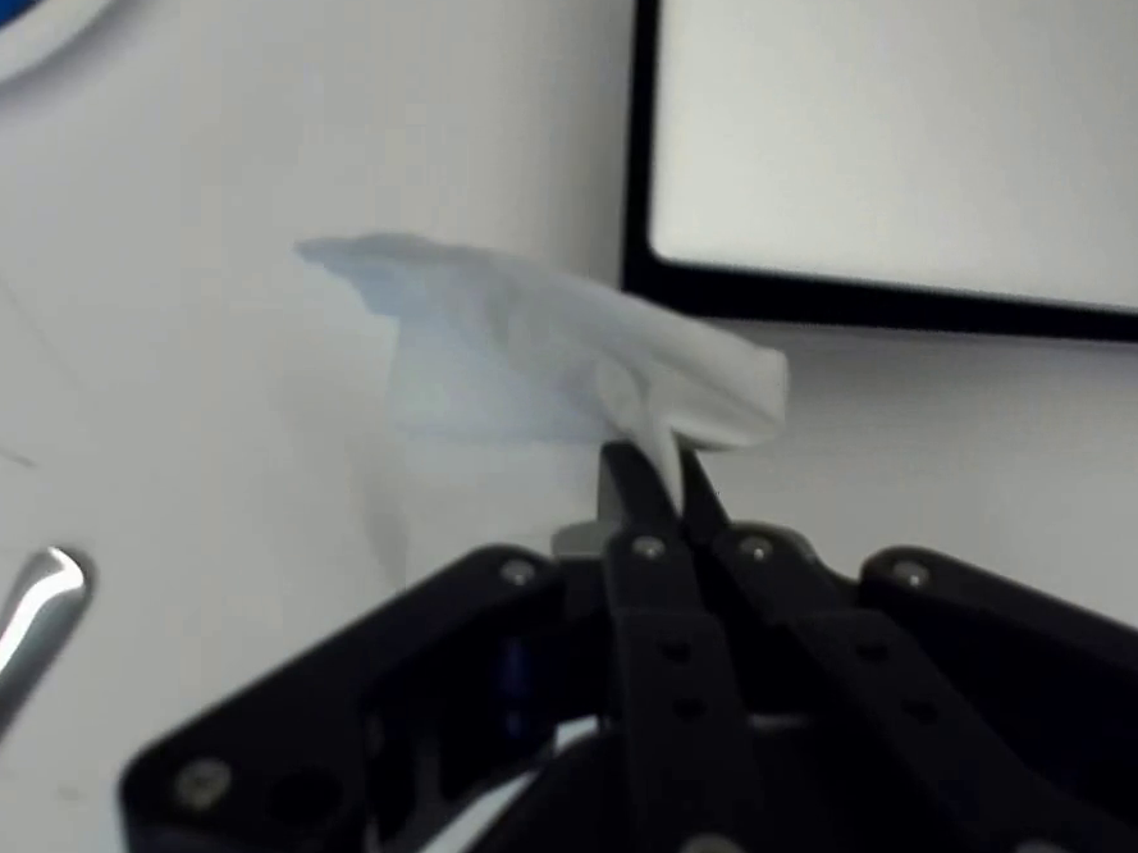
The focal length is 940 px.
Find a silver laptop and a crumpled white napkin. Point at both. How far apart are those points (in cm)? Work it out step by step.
Silver laptop: pixel (979, 106), depth ≈ 18.9 cm
Crumpled white napkin: pixel (531, 337), depth ≈ 17.3 cm
Offset in the image plane ≈ 10.3 cm
Depth offset = 18.9 − 17.3 = 1.6 cm
Distance = √(offset in the image plane² + depth offset²) = √(10.3² + 1.6²) = 10.4 cm
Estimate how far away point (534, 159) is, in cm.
24.6
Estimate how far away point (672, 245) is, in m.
0.18
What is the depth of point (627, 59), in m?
0.25
